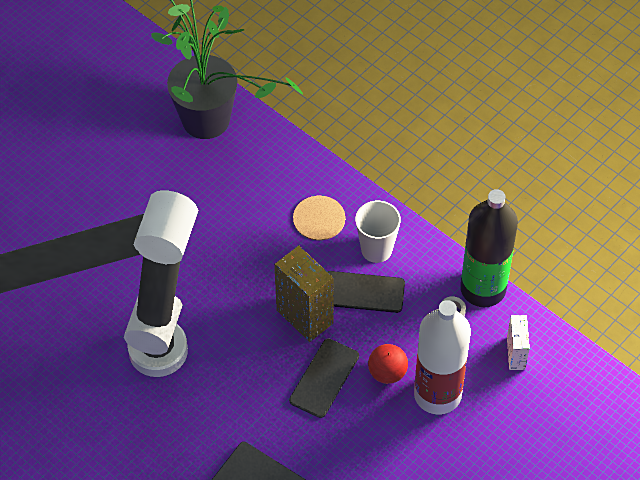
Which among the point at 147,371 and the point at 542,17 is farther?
the point at 542,17

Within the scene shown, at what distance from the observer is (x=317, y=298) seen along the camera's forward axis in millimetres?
3128

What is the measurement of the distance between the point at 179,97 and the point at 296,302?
44.3cm

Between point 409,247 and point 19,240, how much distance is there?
75.5 cm

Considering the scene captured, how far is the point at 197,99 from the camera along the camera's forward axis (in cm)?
338.6

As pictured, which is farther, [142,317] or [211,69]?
[211,69]

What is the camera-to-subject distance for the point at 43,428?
10.321ft

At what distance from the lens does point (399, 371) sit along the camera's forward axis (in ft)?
10.326

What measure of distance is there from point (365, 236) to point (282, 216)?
219mm

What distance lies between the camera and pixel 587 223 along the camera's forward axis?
4178mm

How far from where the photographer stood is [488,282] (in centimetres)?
320.0

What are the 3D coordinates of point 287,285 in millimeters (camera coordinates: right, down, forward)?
(-59, 82, 3146)

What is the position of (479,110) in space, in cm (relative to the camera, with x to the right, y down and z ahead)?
(40.1, -32.5, 436.0)

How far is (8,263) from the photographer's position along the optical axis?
2.888m

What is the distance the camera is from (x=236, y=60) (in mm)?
4448

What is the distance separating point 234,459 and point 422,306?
47.3 centimetres

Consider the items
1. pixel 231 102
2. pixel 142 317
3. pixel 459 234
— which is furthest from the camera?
pixel 459 234

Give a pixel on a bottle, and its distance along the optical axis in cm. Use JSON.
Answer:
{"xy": [441, 359], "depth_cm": 298.1}

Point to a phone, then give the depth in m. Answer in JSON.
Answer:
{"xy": [324, 378], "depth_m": 3.189}
